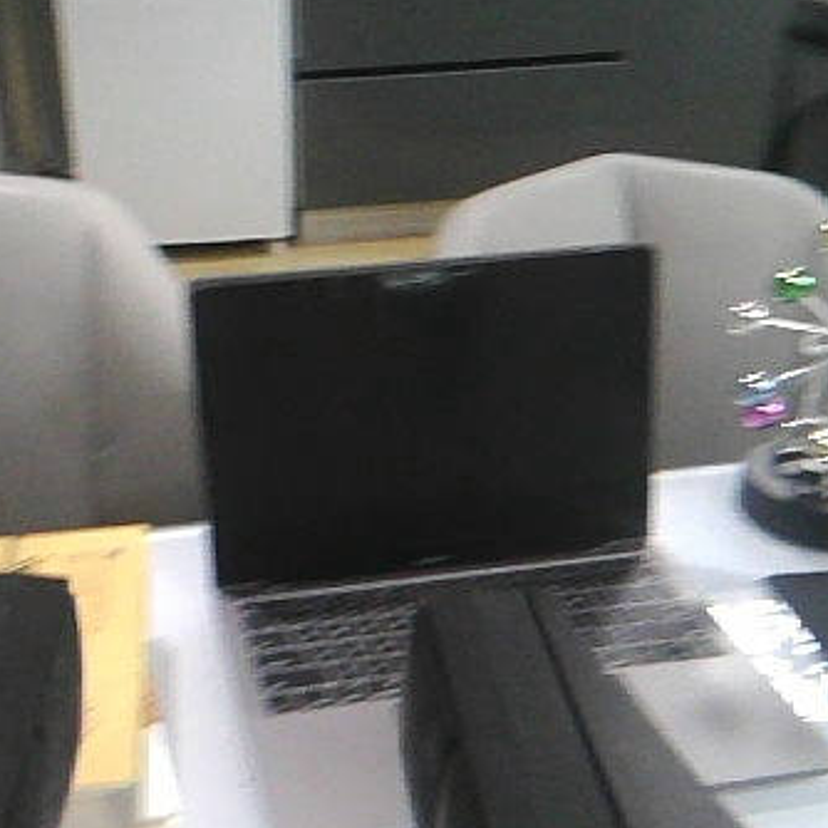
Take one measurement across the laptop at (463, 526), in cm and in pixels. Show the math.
Real span ≈ 28.9 cm
Endpoints: (217, 573), (646, 492)
Span in pixels = √((646 − 217)² + (573 − 492)²) = 437 px
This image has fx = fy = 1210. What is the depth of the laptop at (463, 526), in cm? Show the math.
Depth = focal length × real span / span in pixels = 1210 × 28.9 / 437 = 80.0 cm
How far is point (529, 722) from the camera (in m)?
0.093
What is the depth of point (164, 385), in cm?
103.9
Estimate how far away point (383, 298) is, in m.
0.734
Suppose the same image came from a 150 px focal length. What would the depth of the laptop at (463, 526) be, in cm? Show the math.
Depth = focal length × real span / span in pixels = 150 × 28.9 / 437 = 9.9 cm
